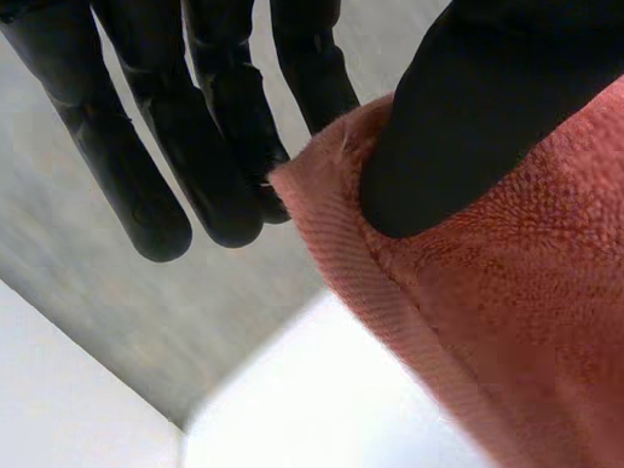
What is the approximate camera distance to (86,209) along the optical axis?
63.3cm

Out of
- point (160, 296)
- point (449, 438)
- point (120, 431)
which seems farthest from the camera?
point (160, 296)

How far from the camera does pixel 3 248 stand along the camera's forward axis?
0.617 meters

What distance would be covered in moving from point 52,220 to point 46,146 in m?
0.098

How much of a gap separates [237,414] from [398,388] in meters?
0.277

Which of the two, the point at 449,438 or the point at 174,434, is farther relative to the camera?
the point at 174,434

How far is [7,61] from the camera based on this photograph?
57.9cm

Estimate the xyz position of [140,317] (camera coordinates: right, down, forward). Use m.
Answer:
(-0.251, 0.122, 0.678)

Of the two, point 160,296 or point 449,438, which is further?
point 160,296

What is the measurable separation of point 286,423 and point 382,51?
1.699ft

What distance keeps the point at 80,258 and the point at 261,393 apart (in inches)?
12.34

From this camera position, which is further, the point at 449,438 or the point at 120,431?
the point at 120,431

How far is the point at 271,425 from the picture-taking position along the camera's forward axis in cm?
54.7

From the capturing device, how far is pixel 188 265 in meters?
0.680

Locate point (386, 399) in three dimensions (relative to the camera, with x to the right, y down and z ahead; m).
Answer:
(0.069, 0.155, 0.442)

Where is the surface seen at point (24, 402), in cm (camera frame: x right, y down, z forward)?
(-31.1, 18.2, 48.7)

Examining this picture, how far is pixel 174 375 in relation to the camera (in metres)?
0.706

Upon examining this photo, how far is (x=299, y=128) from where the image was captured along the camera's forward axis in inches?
26.80

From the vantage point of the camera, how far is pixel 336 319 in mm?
641

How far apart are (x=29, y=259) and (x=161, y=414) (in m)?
0.295

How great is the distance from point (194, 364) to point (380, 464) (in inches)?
15.77

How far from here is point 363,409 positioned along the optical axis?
45.6 cm

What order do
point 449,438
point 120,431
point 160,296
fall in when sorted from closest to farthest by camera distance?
1. point 449,438
2. point 120,431
3. point 160,296
